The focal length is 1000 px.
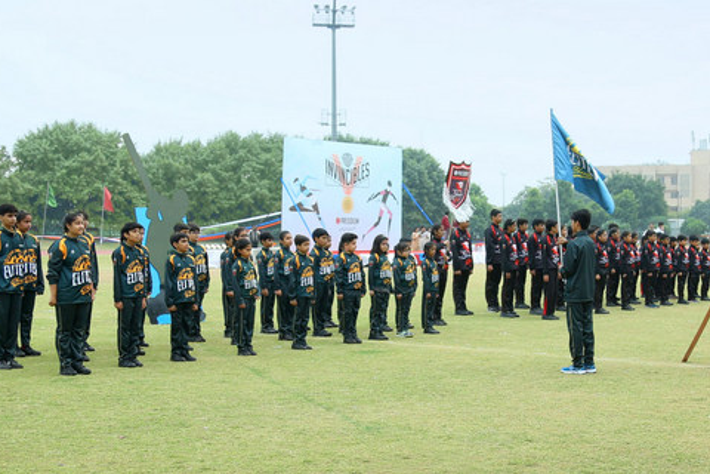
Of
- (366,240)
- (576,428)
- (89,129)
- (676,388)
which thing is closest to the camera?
(576,428)

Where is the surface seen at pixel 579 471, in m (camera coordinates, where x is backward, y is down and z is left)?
(-6.50, 1.56, -1.49)

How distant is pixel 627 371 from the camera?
11096mm

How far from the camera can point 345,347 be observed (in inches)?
553

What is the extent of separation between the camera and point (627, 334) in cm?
1525

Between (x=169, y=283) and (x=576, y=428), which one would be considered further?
(x=169, y=283)

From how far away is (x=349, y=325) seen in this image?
14.7 metres

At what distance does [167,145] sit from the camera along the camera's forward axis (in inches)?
2965

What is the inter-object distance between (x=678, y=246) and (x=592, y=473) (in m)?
17.0

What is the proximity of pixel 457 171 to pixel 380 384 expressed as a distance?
48.5ft

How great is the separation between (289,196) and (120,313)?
819 centimetres

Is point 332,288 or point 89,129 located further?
point 89,129

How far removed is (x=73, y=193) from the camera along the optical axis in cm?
6673

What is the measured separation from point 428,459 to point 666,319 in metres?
12.2

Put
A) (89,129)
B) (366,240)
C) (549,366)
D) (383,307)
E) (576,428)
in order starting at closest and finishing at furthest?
(576,428)
(549,366)
(383,307)
(366,240)
(89,129)

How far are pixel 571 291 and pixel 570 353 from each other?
183 centimetres

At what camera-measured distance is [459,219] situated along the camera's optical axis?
2553 cm

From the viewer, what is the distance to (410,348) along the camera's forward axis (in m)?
13.8

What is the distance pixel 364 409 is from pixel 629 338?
6.92 metres

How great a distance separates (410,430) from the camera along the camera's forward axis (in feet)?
26.1

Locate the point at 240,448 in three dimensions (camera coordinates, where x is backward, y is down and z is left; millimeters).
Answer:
(-7434, 1553, 831)

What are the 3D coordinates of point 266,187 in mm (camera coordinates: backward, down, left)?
(-68743, -3346, 5876)

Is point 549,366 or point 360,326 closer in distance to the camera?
point 549,366
